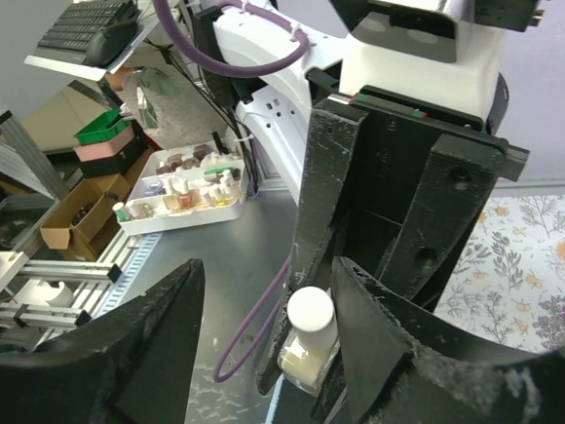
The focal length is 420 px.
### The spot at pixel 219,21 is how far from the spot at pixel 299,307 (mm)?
roughly 365 millimetres

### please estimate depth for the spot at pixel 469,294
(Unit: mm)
roughly 575 millimetres

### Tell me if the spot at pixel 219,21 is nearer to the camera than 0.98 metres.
yes

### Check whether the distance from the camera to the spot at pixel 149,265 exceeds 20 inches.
yes

